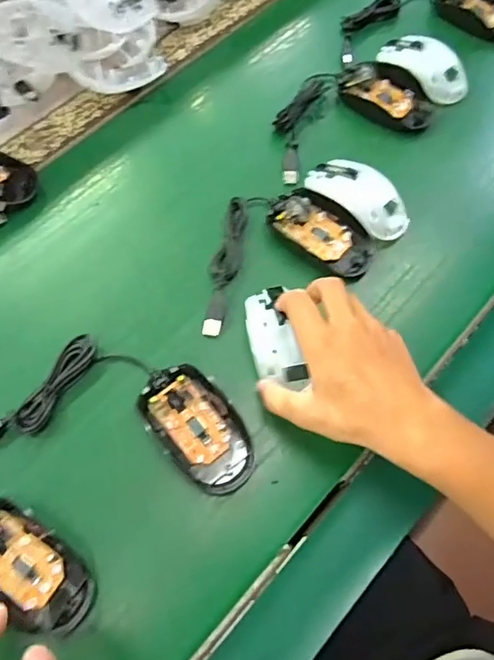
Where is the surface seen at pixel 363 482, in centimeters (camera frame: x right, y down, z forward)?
(8.8, 11.6, 40.5)

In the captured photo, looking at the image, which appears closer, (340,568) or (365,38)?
(340,568)

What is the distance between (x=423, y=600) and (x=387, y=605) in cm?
3.8

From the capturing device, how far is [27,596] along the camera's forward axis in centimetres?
35.5

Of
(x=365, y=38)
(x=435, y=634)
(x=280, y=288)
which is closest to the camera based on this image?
(x=280, y=288)

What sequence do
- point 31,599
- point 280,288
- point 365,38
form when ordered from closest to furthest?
point 31,599 < point 280,288 < point 365,38

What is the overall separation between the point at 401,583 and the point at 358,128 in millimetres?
480

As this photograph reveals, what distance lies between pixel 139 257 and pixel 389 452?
0.28m

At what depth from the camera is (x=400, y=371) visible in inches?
14.10

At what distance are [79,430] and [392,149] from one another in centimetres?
41.3

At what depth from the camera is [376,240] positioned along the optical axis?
47.9cm

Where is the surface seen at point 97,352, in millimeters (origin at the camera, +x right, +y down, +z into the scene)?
(-126, 19, 438)

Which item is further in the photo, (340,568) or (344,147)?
(344,147)

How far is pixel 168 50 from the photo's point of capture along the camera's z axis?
0.59 m

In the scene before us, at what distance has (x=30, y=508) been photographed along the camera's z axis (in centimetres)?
37.9

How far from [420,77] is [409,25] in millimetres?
120

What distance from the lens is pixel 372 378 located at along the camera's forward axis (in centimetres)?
34.9

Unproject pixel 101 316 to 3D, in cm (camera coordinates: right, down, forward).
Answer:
(-12.8, -1.2, 45.5)

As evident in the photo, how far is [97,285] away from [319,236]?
20.7 cm

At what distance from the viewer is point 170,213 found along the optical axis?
1.669 ft

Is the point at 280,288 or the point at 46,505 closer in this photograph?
the point at 46,505

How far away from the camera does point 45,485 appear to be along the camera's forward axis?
0.39m

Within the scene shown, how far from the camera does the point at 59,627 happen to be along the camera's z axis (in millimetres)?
347
